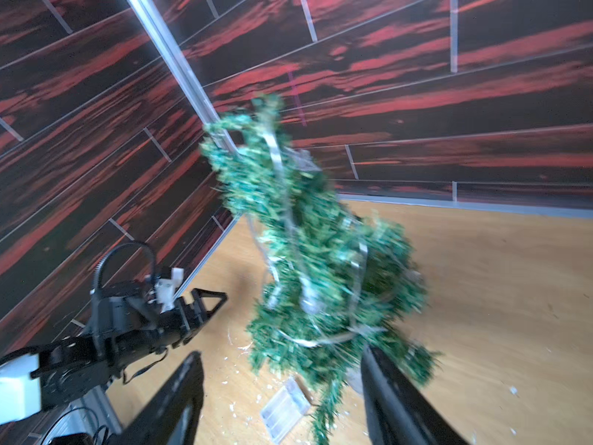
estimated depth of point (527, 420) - 33 cm
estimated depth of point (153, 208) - 74 cm
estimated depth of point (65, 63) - 54 cm
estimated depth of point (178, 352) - 60 cm
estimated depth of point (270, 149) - 14 cm
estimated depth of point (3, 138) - 48 cm
